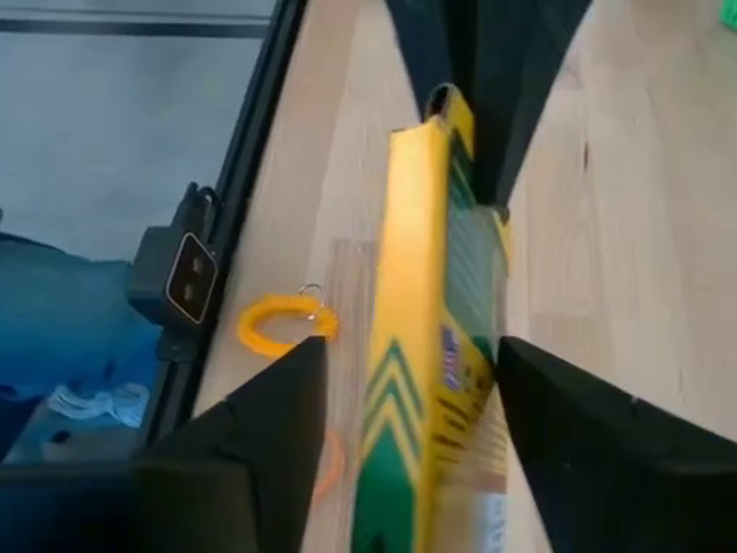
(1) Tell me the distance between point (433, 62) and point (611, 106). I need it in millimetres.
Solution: About 333 millimetres, straight-line.
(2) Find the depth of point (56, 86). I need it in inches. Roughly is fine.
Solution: I'd estimate 63 inches.
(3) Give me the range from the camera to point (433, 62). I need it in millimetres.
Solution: Maybe 97 millimetres.
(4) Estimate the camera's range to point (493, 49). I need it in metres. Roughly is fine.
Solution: 0.09 metres from the camera.
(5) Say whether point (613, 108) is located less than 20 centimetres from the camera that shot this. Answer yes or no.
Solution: No.
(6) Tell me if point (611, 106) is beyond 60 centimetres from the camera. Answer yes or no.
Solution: No.
